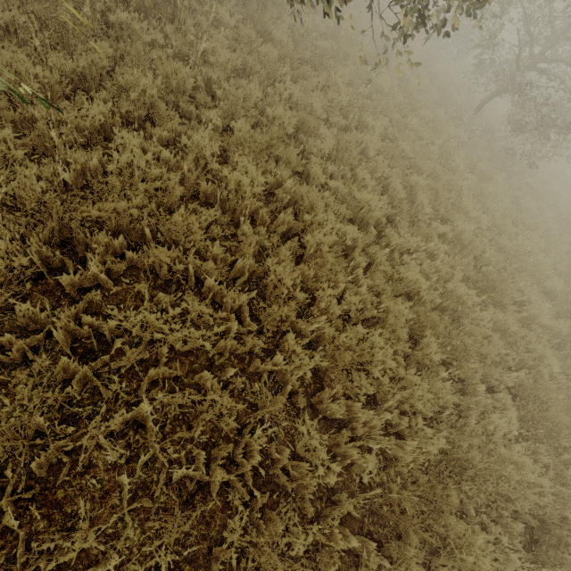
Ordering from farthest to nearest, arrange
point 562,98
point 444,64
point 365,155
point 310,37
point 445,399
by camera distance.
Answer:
point 444,64
point 562,98
point 310,37
point 365,155
point 445,399

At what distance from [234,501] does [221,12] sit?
9279 mm

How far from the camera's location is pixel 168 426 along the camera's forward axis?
2.54 metres

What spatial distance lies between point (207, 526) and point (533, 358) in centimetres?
605

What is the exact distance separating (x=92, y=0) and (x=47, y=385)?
18.1 ft

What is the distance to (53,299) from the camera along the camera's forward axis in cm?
272

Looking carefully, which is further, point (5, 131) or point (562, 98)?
point (562, 98)

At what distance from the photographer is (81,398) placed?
245 centimetres

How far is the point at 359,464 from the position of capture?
3100 mm

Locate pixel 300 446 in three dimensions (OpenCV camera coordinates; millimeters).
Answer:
(147, 1606, 2848)

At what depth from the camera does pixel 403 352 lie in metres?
4.05

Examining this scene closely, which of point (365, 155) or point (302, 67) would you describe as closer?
point (365, 155)

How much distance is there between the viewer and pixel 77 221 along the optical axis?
111 inches

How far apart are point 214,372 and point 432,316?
10.2 ft

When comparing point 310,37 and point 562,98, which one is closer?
point 310,37

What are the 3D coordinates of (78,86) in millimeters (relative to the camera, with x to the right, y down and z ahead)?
(-3028, -2911, 4168)

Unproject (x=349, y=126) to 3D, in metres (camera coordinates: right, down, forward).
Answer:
(1.66, -4.14, 7.43)

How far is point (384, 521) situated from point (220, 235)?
3.82 metres

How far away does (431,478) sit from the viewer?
3111 millimetres

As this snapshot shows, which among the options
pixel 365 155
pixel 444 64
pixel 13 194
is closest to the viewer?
pixel 13 194

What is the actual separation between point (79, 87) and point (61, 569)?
5.53 meters

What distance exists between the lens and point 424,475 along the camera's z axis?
307 centimetres

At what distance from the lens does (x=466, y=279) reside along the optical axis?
6.28 m
